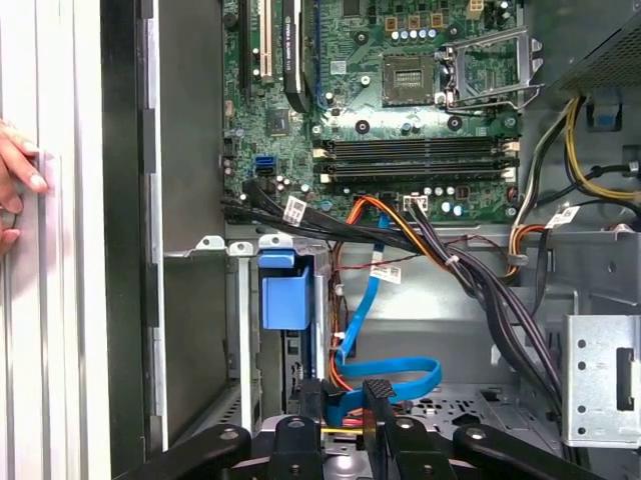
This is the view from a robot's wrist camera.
[request] Compare the depth of the point at (314,434) and the point at (146,154); which is closer to the camera?
[reply] The nearer one is the point at (314,434).
[request] Which one is more in the foreground, the point at (109,125) or the point at (429,226)?
[reply] The point at (109,125), by the look of it.
[request] Assess if the point at (140,221) is at a larger distance from the camera than the point at (416,462).
[reply] yes
[request] depth of the point at (294,306)
[reply] Somewhere near 20.1 centimetres.
